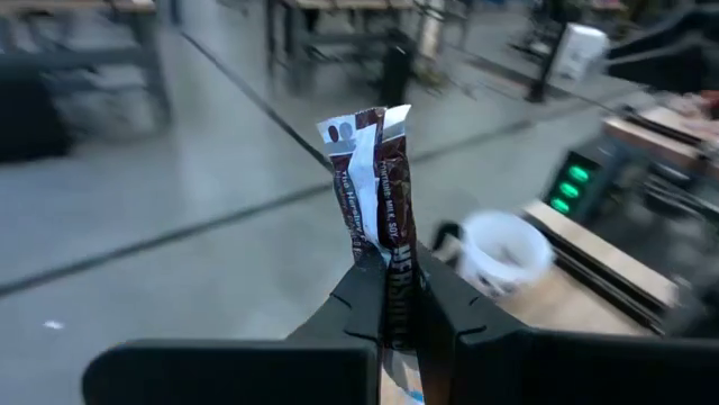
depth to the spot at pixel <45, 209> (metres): 1.92
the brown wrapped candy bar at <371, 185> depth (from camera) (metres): 0.10
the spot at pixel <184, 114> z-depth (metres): 2.94
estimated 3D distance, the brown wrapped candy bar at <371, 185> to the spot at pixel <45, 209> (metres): 2.49
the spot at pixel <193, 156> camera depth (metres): 2.48
